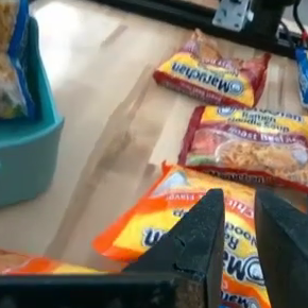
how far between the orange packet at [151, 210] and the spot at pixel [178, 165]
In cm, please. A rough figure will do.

Roughly 8 cm.

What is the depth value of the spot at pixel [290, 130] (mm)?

Roughly 354 mm.

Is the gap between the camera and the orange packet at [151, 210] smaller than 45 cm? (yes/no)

Yes.

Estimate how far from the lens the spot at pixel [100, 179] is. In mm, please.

Roughly 328 mm.

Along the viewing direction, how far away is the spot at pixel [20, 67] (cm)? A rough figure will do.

Roughly 36 cm.

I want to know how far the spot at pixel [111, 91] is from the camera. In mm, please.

Roughly 426 mm.

